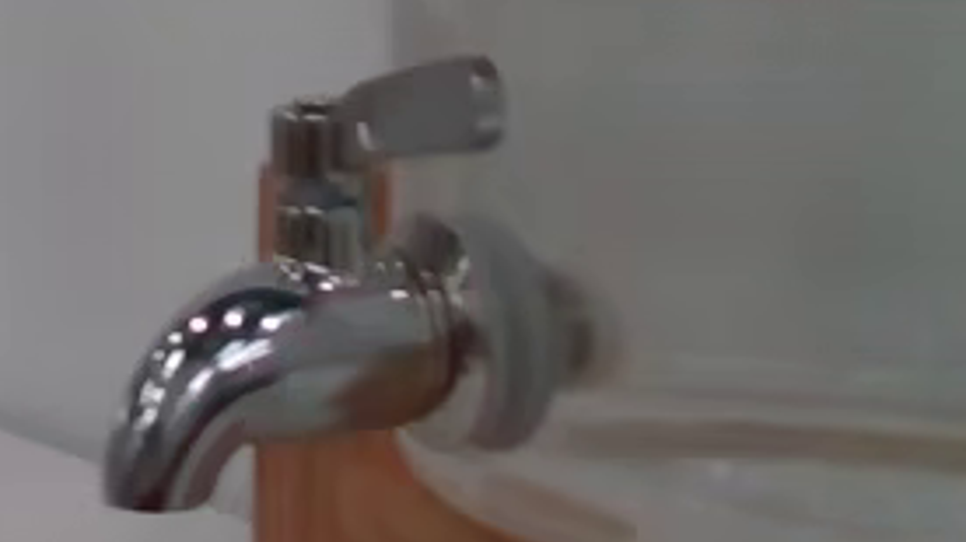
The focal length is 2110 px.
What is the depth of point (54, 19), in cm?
66.7
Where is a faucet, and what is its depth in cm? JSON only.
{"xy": [449, 333], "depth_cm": 28.2}
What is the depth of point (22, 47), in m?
0.681
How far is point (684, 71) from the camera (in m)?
0.280
